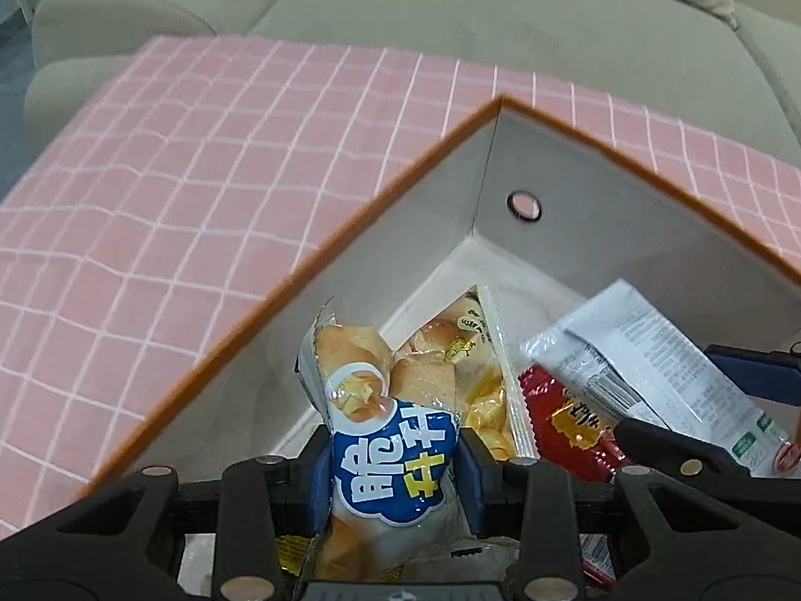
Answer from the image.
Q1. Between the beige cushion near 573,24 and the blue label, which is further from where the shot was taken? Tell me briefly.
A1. The beige cushion, I'd say.

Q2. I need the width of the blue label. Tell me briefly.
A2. Maybe 0.029 m.

